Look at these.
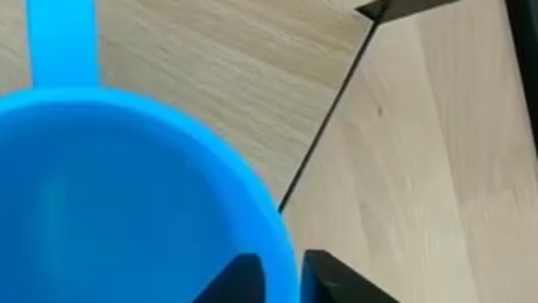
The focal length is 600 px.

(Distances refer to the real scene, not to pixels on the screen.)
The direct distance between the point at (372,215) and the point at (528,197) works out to 0.082 m.
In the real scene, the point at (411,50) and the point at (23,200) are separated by 0.188 m, point to point.
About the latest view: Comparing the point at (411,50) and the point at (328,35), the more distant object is the point at (411,50).
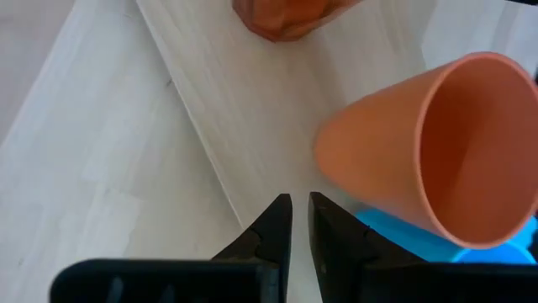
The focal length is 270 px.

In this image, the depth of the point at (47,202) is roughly 0.184 m.
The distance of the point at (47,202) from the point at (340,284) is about 0.207 m.
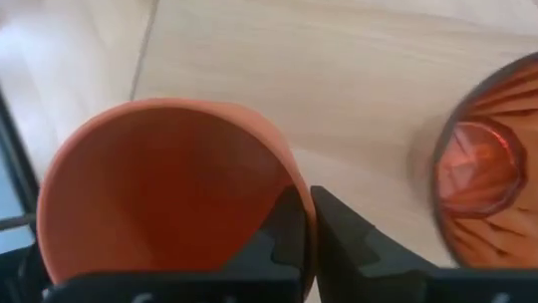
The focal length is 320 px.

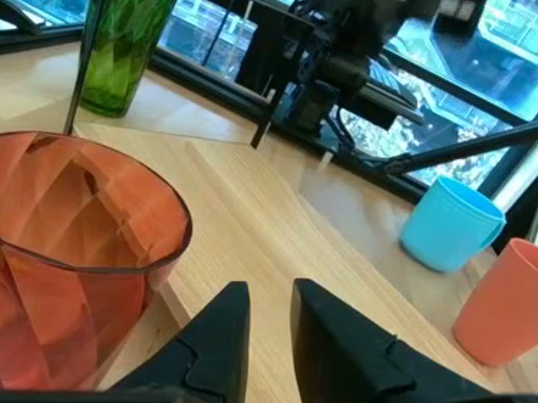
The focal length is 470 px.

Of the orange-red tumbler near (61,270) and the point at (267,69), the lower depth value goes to the orange-red tumbler near (61,270).
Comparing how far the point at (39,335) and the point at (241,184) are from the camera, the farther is the point at (241,184).
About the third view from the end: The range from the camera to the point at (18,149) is 0.177 m.
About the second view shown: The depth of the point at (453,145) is 0.148 m.
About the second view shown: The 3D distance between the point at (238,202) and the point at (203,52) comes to 0.102 m.
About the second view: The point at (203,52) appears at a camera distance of 0.174 m.
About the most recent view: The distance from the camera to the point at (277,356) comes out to 0.250 m.
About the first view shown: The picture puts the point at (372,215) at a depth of 0.274 m.
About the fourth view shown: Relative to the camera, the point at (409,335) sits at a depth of 0.331 m.
